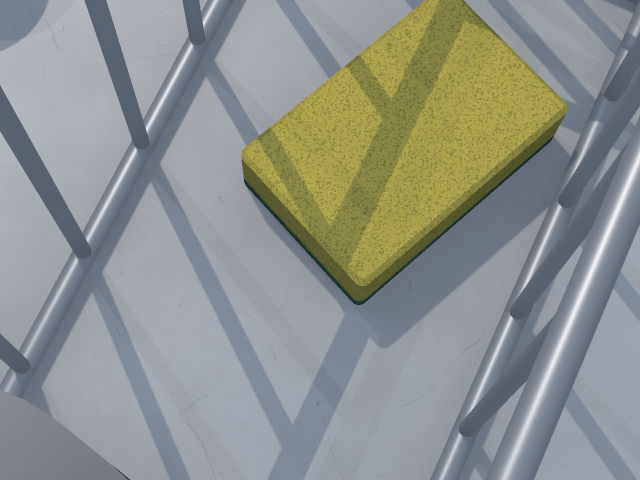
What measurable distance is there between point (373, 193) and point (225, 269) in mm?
66

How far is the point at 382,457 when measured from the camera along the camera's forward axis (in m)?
0.473

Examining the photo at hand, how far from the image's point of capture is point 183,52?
1.654 feet

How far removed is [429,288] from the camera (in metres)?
0.491

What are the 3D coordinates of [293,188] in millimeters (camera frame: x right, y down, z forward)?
(-9, -18, 467)

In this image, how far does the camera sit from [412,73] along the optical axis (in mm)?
479

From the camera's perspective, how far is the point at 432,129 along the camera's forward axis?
474 millimetres

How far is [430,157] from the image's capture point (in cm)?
47.1

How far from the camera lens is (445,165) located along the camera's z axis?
470mm

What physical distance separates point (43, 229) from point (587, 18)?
22.8 cm

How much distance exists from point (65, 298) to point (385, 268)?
0.384ft

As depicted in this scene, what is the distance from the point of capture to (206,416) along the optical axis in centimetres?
47.6

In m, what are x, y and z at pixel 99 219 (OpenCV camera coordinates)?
(-0.081, -0.008, 0.485)

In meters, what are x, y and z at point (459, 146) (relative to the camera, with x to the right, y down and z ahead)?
(0.050, -0.034, 0.472)

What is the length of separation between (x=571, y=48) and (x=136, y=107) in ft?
0.580

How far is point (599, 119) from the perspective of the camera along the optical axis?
499mm

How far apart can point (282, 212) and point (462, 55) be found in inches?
3.45

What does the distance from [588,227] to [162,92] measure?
198 mm

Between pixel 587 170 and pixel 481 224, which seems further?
pixel 481 224

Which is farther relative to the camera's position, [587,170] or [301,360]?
[301,360]

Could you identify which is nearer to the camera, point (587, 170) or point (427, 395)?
point (587, 170)
